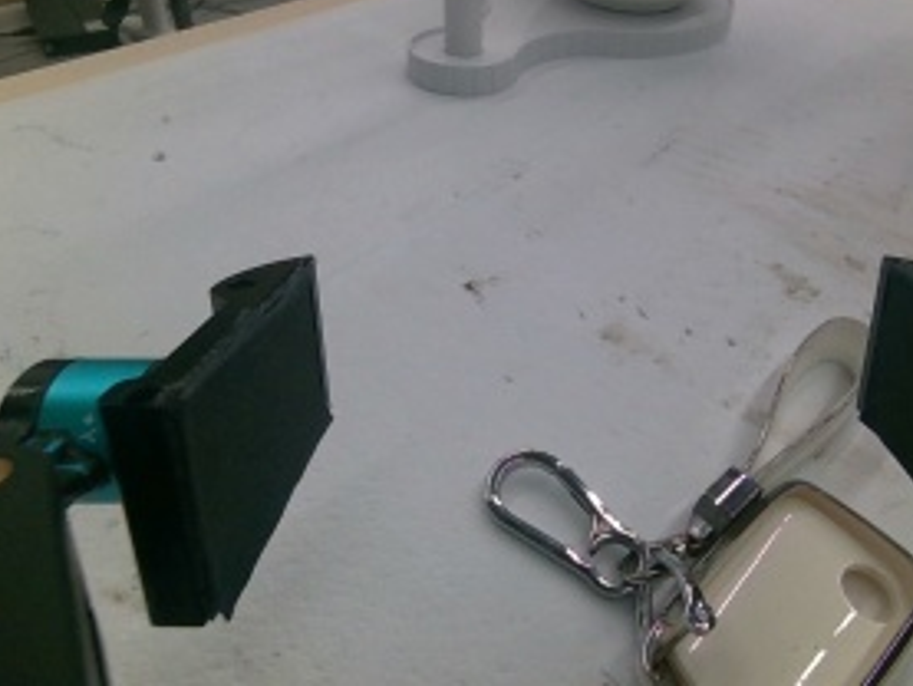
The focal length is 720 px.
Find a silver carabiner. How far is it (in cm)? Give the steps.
Location: (611, 532)
Edge pixels: (547, 551), (593, 490)
Size in the image = √((593 − 547)² + (551 − 490)²) = 76 px
Physical size ≈ 1.9 cm
Distance from the camera = focal length × physical size / size in the image = 720 × 1.9 / 76 = 18.0 cm
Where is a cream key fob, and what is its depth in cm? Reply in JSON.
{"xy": [815, 585], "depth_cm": 16.0}
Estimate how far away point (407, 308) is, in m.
0.239
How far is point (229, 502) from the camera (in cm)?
7.5
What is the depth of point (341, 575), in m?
0.167
